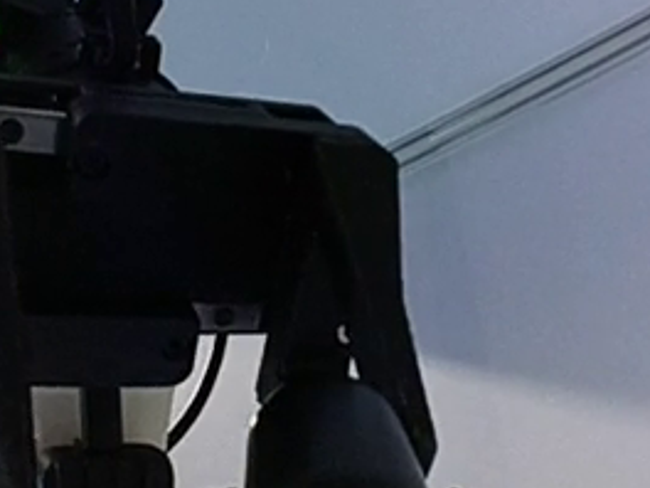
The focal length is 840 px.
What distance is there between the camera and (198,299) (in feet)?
0.652

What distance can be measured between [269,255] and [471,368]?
0.619 m

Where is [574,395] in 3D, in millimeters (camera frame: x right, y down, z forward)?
(214, 136, 703)

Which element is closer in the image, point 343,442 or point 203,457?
point 343,442

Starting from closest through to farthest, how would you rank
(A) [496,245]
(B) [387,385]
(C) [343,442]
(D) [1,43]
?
(C) [343,442] → (B) [387,385] → (D) [1,43] → (A) [496,245]

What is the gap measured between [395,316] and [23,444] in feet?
0.229

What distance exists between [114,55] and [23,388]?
0.135 m

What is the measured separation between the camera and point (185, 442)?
0.945 metres

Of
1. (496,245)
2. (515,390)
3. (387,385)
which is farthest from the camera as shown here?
(496,245)

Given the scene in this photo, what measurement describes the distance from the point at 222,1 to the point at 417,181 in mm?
311

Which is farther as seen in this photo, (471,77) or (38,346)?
(471,77)

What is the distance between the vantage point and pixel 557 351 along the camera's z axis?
73.8cm

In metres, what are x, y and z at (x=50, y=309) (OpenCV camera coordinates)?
(-0.061, 0.016, 0.181)

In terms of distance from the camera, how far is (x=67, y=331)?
183 mm

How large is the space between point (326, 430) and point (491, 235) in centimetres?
78.8

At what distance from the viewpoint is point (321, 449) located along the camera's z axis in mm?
98

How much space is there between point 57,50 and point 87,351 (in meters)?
0.097

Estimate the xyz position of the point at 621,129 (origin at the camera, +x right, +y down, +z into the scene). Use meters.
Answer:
(0.312, -0.115, 0.841)

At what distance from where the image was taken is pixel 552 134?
35.29 inches

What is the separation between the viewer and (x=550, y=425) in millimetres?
699

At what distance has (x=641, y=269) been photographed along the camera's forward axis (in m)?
0.732

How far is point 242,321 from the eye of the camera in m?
0.208

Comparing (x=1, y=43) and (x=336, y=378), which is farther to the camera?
(x=1, y=43)
